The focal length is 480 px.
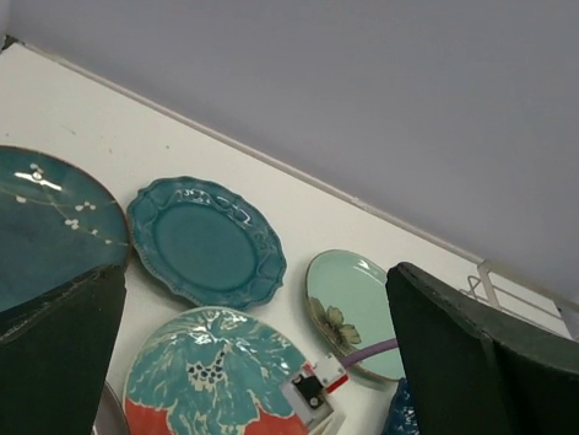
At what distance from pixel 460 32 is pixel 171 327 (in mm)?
562

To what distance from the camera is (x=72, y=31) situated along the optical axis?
0.69 metres

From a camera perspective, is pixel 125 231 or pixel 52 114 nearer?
pixel 125 231

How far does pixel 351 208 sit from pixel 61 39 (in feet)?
1.73

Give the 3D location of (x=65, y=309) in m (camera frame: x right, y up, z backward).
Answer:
(-0.052, -0.021, -0.108)

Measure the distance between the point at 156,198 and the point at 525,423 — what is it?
54.8cm

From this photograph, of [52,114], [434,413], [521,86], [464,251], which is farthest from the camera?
[464,251]

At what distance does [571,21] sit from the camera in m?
0.68

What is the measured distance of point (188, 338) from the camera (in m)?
0.47

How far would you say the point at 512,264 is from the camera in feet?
3.26

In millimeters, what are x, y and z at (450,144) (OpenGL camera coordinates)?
(269, 122, -810)

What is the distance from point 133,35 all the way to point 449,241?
679 mm

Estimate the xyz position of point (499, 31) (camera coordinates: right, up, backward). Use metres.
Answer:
(0.298, 0.263, -0.686)

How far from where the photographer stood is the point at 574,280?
3.361 ft

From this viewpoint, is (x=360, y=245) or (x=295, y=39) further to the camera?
(x=360, y=245)

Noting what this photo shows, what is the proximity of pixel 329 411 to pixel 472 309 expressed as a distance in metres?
0.25

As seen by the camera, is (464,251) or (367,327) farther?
(464,251)

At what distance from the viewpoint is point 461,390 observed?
0.317ft

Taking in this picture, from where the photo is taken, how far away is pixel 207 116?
780mm

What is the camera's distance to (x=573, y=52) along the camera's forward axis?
70.4 centimetres

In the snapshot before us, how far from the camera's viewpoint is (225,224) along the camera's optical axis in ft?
2.06

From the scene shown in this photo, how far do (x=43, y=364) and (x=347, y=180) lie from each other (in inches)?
30.87

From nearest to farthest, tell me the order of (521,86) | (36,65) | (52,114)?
(52,114) < (36,65) < (521,86)
